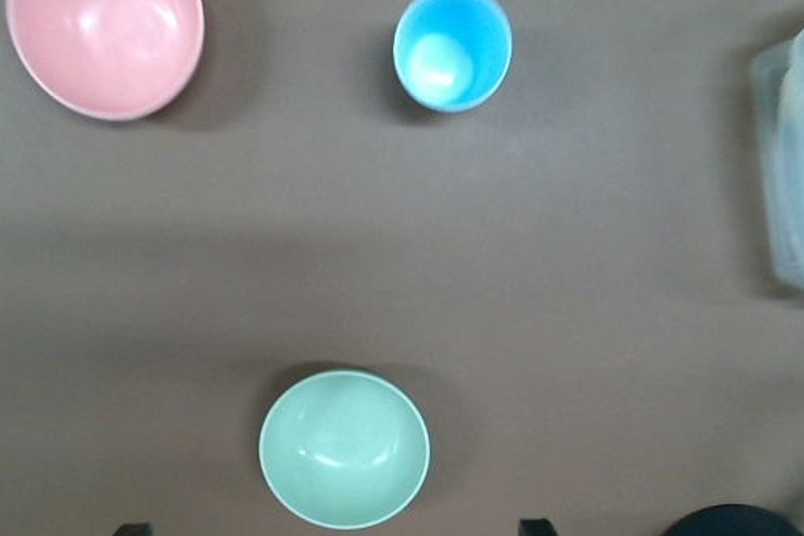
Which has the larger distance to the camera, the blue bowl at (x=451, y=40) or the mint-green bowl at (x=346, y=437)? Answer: The mint-green bowl
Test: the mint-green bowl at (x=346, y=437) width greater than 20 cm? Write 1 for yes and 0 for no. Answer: 0
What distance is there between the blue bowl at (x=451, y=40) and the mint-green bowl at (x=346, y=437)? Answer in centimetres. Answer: 33.2 cm
